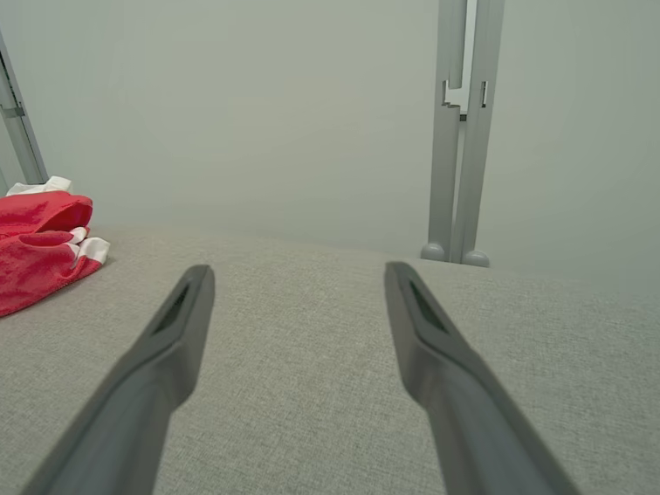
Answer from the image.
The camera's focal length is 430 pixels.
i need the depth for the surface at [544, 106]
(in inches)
23.6 inches
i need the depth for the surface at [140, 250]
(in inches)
19.4 inches
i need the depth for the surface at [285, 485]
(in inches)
8.7 inches
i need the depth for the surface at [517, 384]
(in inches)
11.0 inches
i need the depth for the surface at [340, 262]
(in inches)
17.8 inches
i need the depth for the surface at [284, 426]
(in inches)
10.0 inches
